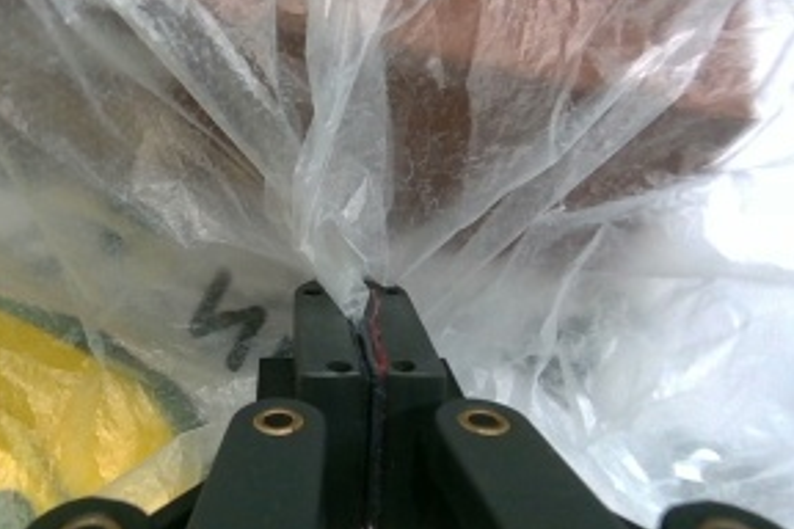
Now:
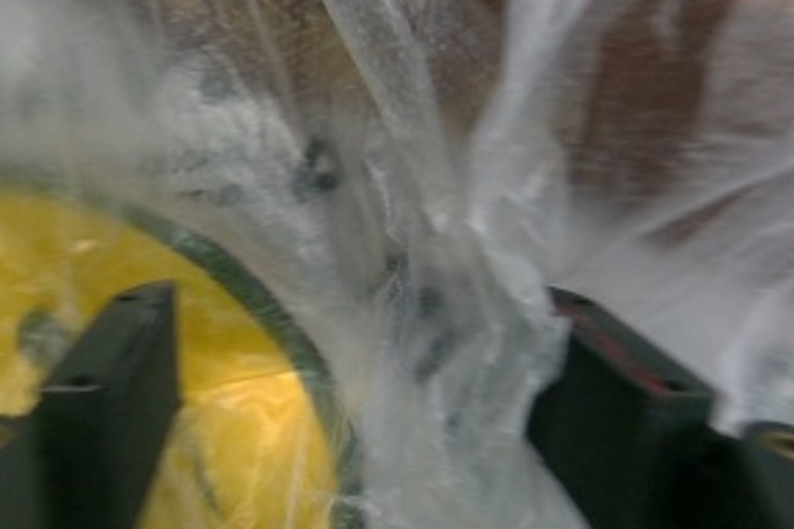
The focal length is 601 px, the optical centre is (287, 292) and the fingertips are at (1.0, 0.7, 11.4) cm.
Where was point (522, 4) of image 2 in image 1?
[318, 47]
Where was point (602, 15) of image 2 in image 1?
[384, 53]
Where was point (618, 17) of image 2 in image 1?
[397, 55]
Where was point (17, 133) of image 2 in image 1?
out of view
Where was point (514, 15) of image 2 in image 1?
[311, 60]
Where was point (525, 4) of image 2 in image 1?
[321, 47]
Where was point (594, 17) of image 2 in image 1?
[378, 56]
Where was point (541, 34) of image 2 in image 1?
[341, 73]
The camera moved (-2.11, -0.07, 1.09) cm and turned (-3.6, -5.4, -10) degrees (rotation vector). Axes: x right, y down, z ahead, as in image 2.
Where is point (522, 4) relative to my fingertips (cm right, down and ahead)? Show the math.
Match in image 1: (318, 47)
Lens distortion: small
Without the rotation = (318, 47) rotated by (3.6, 5.4, 10) degrees = (424, 13)
Parallax in x = 424 - 522 = -98 px
Pixels from centre = 424 - 287 = 137 px
Depth = (focal length * move right - pixels from centre * move ahead) / parallax = (601 * (-2.11) - 137 * 1.09) / (-98) = (-1268.11 - 149.33) / (-98) = -1417.44 / (-98) = 14.5 cm
Right of the camera = (x - centre x) * depth / focal length = (522 - 287) * 14.5 / 601 = 5.7 cm
Down from the camera = (y - centre y) * depth / focal length = (4 - 292) * 14.5 / 601 = -6.9 cm
From the fingertips = (right, down, depth) - fingertips = (5.7, -6.9, 14.5) - (1.0, 0.7, 11.4) = (4.7, -7.6, 3.1) cm
Would closing now pinch that exact spot? no
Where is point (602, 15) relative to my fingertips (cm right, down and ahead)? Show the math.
Match in image 1: (384, 53)
Lens distortion: small
Without the rotation = (384, 53) rotated by (3.6, 5.4, 10) degrees = (492, 29)
Parallax in x = 492 - 602 = -110 px
Pixels from centre = 492 - 287 = 205 px
Depth = (focal length * move right - pixels from centre * move ahead) / parallax = (601 * (-2.11) - 205 * 1.09) / (-110) = (-1268.11 - 223.45) / (-110) = -1491.56 / (-110) = 13.6 cm
Right of the camera = (x - centre x) * depth / focal length = (602 - 287) * 13.6 / 601 = 7.1 cm
Down from the camera = (y - centre y) * depth / focal length = (15 - 292) * 13.6 / 601 = -6.3 cm
From the fingertips = (right, down, depth) - fingertips = (7.1, -6.3, 13.6) - (1.0, 0.7, 11.4) = (6.1, -7.0, 2.2) cm
Would closing now pinch that exact spot? no
